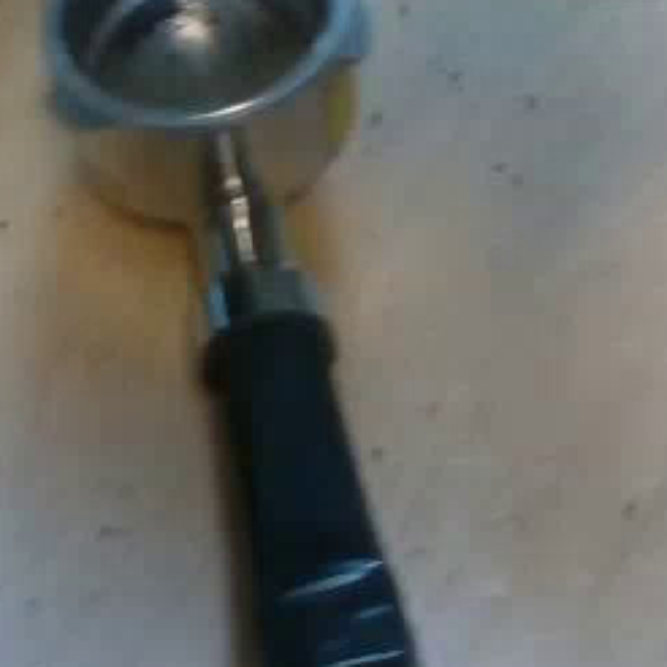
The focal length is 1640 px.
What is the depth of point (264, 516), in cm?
28.0
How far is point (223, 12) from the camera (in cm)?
32.7
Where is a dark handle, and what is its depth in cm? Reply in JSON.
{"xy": [334, 630], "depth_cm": 26.8}
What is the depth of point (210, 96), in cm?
32.1
